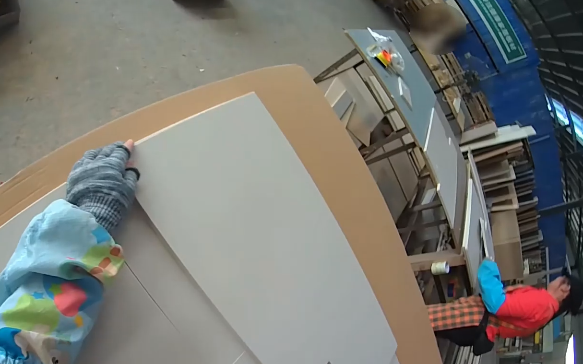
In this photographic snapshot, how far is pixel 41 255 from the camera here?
0.199 m

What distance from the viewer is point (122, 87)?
1280 mm

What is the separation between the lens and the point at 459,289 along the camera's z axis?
2.094 metres

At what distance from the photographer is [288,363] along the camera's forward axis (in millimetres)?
441

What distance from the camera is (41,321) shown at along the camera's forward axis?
0.173m

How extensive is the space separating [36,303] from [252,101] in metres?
0.518

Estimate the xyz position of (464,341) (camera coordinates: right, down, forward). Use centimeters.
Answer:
(108.7, 85.8, 133.8)

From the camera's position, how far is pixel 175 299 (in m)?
0.369

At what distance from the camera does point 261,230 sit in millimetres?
487

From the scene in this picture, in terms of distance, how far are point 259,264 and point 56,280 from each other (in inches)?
12.44

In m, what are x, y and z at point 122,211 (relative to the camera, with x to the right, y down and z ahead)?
(-0.208, 0.031, 0.319)

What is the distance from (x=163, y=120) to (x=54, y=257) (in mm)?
327

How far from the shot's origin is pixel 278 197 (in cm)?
53.6

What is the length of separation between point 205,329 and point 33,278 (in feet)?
0.844

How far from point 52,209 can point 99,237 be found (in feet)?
0.226

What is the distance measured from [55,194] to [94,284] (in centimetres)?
14.9

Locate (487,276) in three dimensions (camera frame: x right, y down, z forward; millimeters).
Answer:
(1061, 421, 1235)

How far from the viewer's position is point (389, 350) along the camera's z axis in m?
0.664
